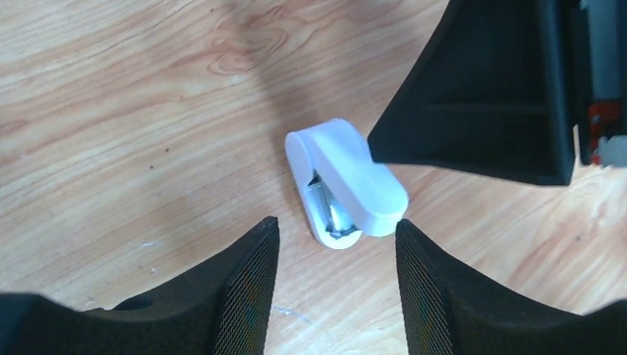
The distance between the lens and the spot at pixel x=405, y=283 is 12.0 centimetres.
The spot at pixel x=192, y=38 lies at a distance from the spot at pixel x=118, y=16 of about 3.2 centimetres.
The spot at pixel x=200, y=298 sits 8.1 centimetres from the camera.
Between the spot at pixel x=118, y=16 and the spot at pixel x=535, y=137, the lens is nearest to the spot at pixel x=535, y=137.
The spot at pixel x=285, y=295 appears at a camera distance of 22.0 centimetres.
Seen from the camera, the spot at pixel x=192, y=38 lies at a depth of 20.7 centimetres.
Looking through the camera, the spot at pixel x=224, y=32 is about 21.3 centimetres away.
